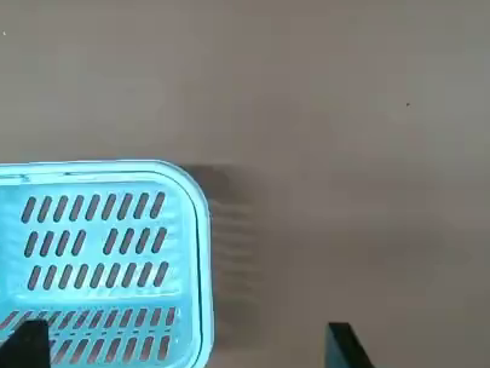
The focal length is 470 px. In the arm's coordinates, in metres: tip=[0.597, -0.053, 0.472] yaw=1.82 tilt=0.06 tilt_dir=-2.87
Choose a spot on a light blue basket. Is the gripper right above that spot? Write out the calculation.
Light blue basket: pixel (201, 245)
Spot straight below the gripper: (215, 191)
Error right in the picture ≈ -0.011 m
Error up in the picture ≈ -0.033 m
Picture right, in the arm's axes = (cos(yaw), sin(yaw)) = (cos(1.82), sin(1.82)) = (-0.247, 0.969)
Picture up, in the arm's axes = (-sin(yaw), cos(yaw)) = (-0.969, -0.247)
Move = error right × picture right + error up × picture up = -0.011 × (-0.247, 0.969) + (-0.033) × (-0.969, -0.247) = (0.035, -0.003) m
Goal = tip + move = (0.597, -0.053) + (0.035, -0.003) = (0.632, -0.056) m
Length of the move = √(0.035² + (-0.003)²) = 0.035 m
Lined up (within 0.02 m)? 0.035 ≥ 0.02, so no
